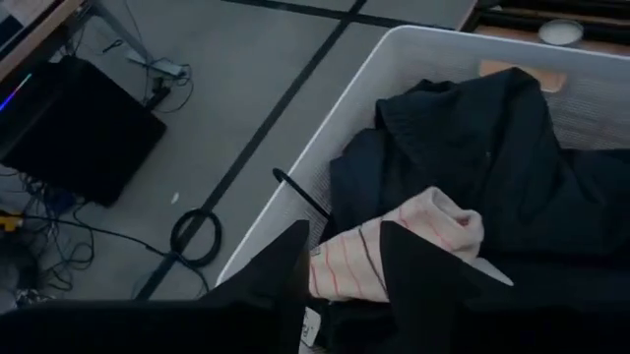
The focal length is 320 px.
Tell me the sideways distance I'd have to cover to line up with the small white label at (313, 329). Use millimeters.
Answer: Left: 14 millimeters
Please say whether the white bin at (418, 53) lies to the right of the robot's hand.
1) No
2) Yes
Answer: 2
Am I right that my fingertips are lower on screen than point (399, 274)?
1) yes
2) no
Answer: 2
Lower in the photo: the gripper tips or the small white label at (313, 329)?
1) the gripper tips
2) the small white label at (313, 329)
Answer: 2
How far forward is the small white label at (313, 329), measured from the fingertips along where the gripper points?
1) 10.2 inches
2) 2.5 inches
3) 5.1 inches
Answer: 3
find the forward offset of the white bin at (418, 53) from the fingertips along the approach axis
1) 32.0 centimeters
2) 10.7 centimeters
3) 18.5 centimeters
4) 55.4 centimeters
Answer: 1
